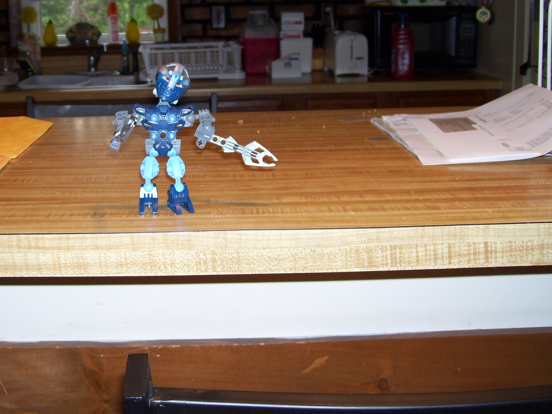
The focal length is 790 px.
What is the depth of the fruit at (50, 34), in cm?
378.4
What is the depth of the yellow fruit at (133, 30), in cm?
388.8
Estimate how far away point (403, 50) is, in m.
3.296
